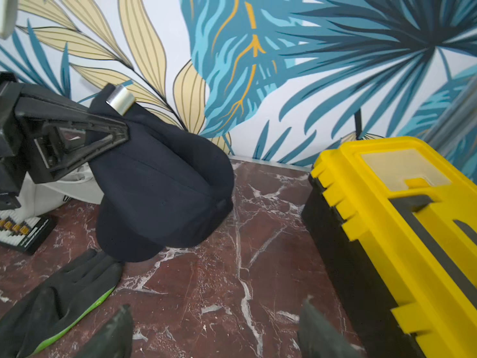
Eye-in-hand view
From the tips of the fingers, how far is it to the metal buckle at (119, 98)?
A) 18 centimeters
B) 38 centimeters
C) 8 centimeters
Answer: A)
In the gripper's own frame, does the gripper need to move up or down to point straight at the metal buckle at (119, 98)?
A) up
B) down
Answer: A)
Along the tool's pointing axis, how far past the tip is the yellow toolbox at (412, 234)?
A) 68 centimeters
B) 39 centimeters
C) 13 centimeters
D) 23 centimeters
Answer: C)
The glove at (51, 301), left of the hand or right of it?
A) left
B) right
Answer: A)
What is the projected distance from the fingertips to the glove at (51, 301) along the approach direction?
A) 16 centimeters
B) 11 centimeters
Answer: A)
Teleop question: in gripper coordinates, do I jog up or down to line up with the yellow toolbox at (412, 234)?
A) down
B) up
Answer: A)
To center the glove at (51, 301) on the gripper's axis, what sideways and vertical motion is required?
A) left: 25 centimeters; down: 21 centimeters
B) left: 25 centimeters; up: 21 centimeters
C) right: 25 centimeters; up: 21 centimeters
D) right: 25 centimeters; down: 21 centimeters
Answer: A)
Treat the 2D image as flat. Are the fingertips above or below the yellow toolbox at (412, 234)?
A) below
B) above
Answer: A)
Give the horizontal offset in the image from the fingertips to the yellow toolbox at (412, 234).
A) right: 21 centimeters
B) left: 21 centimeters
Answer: A)
